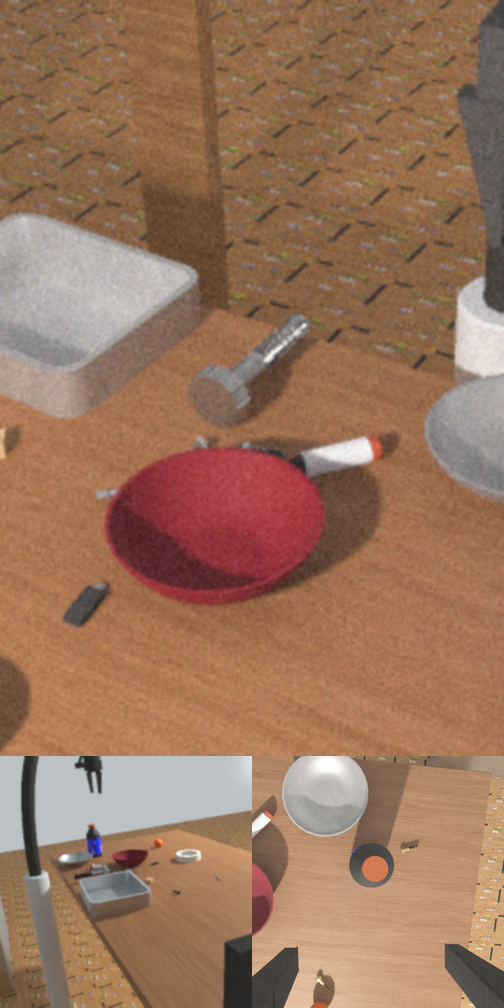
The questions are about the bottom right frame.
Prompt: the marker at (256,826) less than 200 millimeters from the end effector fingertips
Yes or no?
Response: no

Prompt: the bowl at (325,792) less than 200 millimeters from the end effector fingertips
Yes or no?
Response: no

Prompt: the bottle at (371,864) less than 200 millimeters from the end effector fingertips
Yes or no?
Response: yes

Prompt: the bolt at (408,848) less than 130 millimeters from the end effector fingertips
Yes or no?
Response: no

